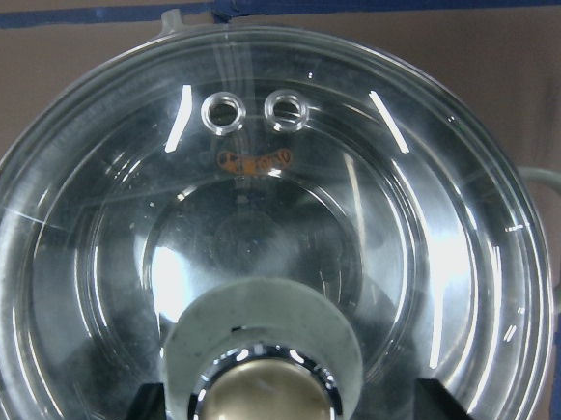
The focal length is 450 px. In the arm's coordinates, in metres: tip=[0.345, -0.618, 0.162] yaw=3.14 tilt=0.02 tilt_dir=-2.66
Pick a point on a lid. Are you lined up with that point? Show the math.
Lid: pixel (85, 250)
Going straight down, the gripper lands at: (287, 393)
Gap right in the image ≈ -0.098 m
Gap up in the image ≈ 0.043 m
Image right, in the arm's axes = (cos(yaw), sin(yaw)) = (cos(3.14), sin(3.14)) = (-1.000, 0.002)
Image up, in the arm's axes = (-sin(yaw), cos(yaw)) = (-0.002, -1.000)
Move = gap right × image right + gap up × image up = -0.098 × (-1.000, 0.002) + 0.043 × (-0.002, -1.000) = (0.098, -0.043) m
New position = tip + move = (0.345, -0.618) + (0.098, -0.043) = (0.443, -0.661) m
Distance to move = √(0.098² + (-0.043)²) = 0.107 m
Lined up (within 0.02 m)? 0.107 ≥ 0.02, so no
